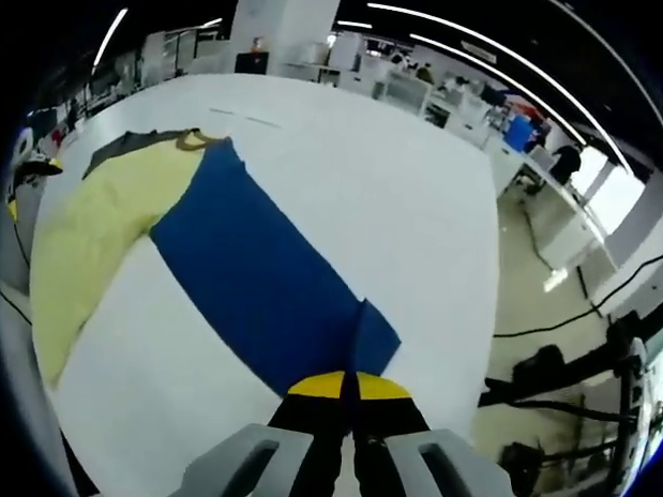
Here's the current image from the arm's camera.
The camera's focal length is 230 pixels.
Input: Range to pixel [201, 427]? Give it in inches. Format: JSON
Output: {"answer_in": 3.8}
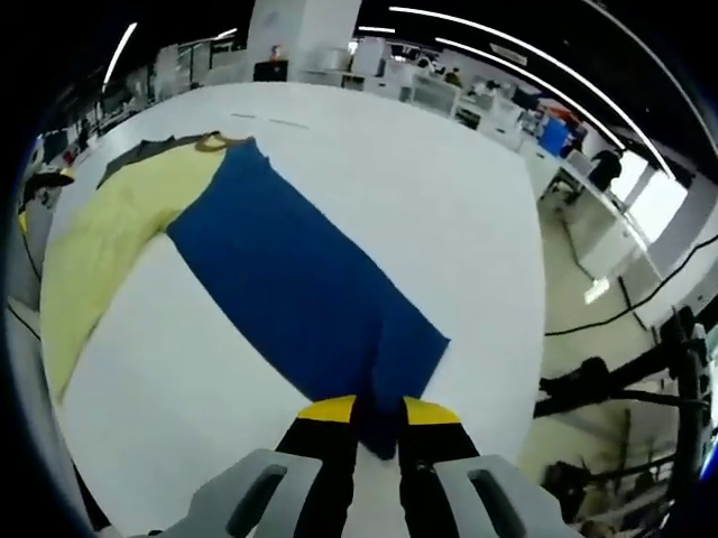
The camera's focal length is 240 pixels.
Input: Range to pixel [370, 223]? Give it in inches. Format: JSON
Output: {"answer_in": 8.5}
